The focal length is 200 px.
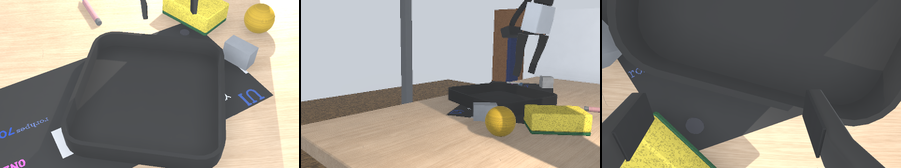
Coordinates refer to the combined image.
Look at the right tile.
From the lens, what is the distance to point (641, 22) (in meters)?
0.169

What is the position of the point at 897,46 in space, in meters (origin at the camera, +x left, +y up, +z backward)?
(-0.122, 0.031, -0.170)

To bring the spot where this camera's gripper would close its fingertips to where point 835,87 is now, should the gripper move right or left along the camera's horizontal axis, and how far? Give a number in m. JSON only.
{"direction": "right", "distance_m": 0.089}

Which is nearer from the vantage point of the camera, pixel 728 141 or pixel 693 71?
pixel 693 71

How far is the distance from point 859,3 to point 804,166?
6.59 inches

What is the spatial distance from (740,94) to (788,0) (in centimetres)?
8.5

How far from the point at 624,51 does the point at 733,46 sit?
3.24 inches

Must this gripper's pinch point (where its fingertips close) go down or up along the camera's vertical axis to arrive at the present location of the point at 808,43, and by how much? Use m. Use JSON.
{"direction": "up", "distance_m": 0.045}

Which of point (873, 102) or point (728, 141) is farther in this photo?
point (728, 141)

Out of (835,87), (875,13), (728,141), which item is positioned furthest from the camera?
(728,141)

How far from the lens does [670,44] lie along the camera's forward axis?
175 mm

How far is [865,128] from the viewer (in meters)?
0.204

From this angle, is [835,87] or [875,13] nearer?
[875,13]

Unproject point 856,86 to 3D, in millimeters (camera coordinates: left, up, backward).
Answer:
(-96, -2, -185)

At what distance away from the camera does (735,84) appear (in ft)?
0.554

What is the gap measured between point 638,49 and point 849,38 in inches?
6.77

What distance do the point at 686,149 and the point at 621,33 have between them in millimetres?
118

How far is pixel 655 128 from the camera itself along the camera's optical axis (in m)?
0.183

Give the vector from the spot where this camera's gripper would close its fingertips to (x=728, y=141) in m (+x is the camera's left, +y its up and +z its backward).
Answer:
(0.013, -0.050, -0.116)

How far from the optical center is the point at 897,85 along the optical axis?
160 millimetres

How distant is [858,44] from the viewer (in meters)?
0.173

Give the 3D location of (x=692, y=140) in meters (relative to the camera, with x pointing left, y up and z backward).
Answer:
(0.062, -0.059, -0.211)

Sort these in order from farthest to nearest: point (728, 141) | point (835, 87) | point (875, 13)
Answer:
point (728, 141), point (835, 87), point (875, 13)

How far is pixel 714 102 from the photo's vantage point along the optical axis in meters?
0.196

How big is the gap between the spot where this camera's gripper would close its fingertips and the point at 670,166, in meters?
0.114

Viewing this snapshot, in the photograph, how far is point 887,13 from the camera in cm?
16.4

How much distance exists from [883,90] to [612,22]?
21.7 centimetres
